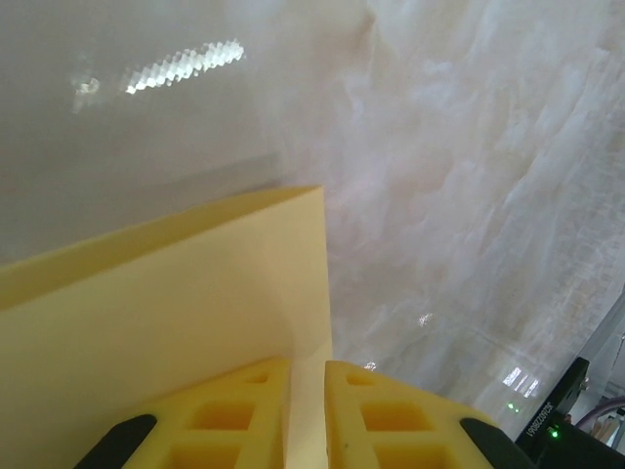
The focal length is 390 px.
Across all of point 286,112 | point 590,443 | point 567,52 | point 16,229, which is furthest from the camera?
point 590,443

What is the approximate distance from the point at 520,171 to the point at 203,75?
149mm

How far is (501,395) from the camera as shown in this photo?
26.5 centimetres

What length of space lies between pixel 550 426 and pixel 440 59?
1.220ft

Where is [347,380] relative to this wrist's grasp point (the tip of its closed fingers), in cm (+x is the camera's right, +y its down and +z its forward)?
(0.8, -0.5, -1.5)

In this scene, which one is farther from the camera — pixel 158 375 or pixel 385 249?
pixel 385 249

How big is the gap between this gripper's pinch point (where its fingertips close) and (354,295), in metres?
0.034

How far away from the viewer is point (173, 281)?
0.068 metres

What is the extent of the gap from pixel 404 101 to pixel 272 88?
43 millimetres

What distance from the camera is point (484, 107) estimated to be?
0.434 ft

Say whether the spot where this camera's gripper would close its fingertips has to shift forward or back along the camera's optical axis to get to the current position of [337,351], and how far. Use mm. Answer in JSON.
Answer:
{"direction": "forward", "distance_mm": 31}

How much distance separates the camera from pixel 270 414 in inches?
2.55

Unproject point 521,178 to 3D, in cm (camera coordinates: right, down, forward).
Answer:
(9.6, -2.6, 17.0)

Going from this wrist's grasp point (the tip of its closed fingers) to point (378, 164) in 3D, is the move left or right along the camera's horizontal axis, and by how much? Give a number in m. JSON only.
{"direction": "right", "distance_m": 0.019}

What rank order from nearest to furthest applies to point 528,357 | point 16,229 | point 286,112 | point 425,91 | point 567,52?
point 16,229 < point 286,112 < point 425,91 < point 567,52 < point 528,357

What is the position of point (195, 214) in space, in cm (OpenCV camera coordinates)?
(-2.2, -0.5, 7.6)

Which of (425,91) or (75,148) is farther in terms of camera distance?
(425,91)

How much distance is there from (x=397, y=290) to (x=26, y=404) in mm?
108

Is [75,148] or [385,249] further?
[385,249]

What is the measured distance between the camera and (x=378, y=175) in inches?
4.28

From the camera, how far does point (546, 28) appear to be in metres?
0.141

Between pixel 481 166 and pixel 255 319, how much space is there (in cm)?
10.8

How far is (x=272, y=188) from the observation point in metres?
0.088

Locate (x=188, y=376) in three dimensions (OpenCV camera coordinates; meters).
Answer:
(-0.023, 0.027, 0.074)

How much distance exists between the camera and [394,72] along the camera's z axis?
3.91 inches

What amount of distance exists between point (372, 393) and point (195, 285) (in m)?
0.039

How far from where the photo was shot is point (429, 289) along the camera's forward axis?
0.149 metres
